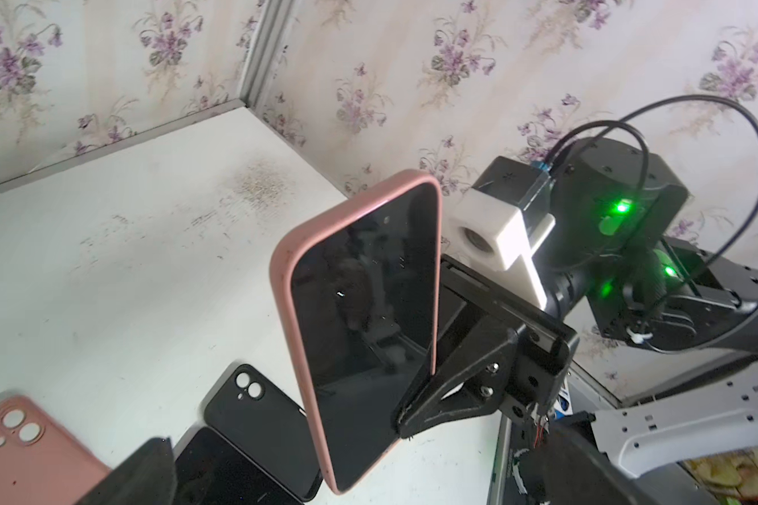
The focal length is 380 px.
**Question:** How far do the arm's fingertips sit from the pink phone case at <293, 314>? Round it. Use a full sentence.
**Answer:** The Euclidean distance from the gripper fingertips to the pink phone case at <293, 314> is 5 cm.

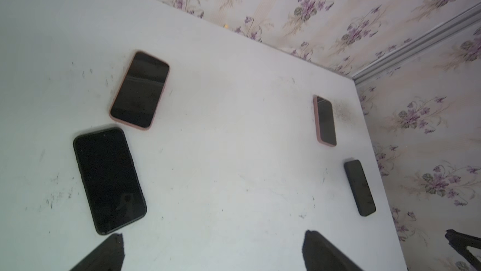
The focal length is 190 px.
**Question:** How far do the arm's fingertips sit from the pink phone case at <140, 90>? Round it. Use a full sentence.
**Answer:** The Euclidean distance from the gripper fingertips to the pink phone case at <140, 90> is 33 cm.

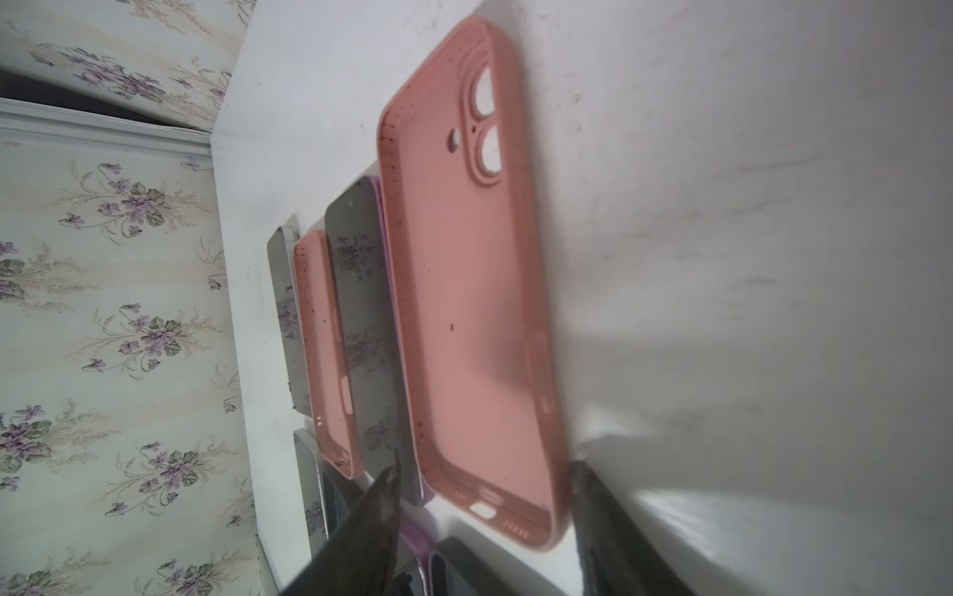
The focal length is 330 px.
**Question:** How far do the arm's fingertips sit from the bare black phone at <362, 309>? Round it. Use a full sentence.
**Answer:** The Euclidean distance from the gripper fingertips to the bare black phone at <362, 309> is 12 cm.

